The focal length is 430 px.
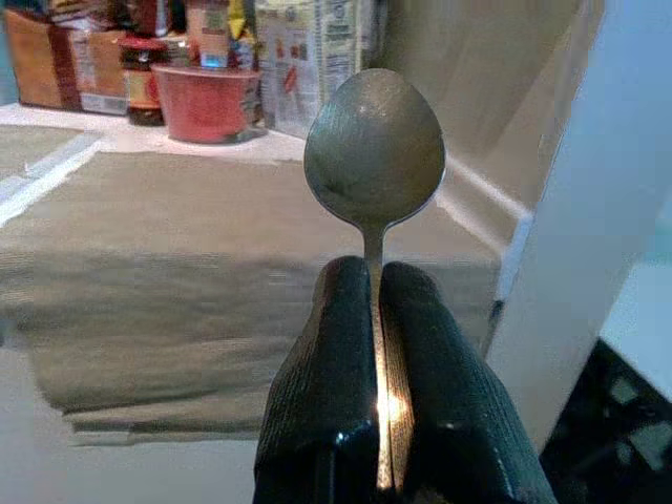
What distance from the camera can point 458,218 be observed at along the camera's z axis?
1.185 ft

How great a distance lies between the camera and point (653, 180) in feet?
0.924

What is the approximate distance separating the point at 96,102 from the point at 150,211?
0.402m

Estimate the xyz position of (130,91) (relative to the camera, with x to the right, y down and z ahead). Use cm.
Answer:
(-28.3, -21.4, 56.9)

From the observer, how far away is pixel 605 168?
0.898 ft

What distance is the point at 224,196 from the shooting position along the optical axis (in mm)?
363

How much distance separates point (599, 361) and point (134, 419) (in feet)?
1.317

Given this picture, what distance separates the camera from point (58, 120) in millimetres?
568

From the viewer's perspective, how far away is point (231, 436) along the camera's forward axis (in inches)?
14.73

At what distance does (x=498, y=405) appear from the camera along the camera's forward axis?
6.1cm

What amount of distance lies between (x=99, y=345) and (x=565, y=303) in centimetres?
34.5

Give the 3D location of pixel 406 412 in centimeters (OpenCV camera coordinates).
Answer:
(0.9, 2.3, 6.2)

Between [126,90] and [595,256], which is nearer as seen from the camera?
[595,256]

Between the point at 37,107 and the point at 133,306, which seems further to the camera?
the point at 37,107

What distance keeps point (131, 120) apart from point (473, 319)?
526 millimetres

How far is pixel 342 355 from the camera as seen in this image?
0.208 ft

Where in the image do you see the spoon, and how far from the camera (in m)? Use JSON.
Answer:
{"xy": [374, 146], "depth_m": 0.129}

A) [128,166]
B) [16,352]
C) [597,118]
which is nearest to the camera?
[597,118]
